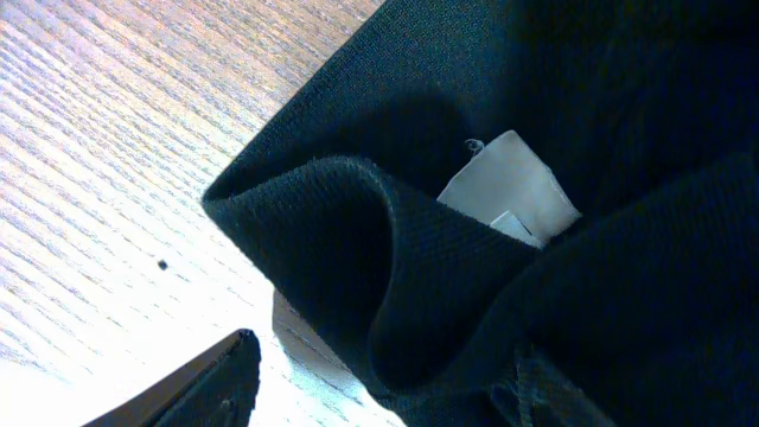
The gap between the jaw tips and the white tag at 504,189 is about 50 mm.
In the end effector's own frame, reaching the dark fabric at 618,78 takes a move of 52 mm right, 62 mm up and 16 mm forward.
